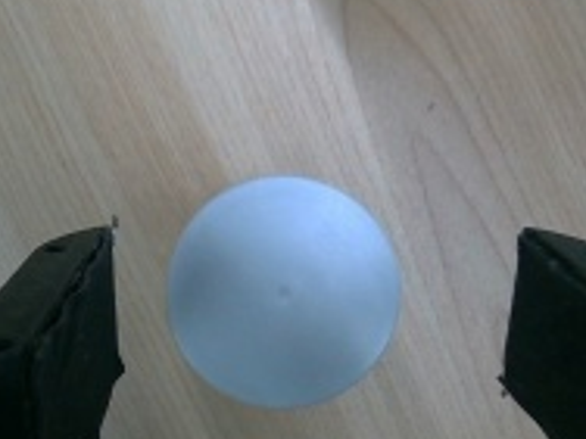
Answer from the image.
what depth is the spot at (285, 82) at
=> 167 mm
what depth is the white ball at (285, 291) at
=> 112 mm
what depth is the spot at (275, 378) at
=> 113 mm
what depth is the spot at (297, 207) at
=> 114 mm
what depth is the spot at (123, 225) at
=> 165 mm
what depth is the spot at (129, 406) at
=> 166 mm
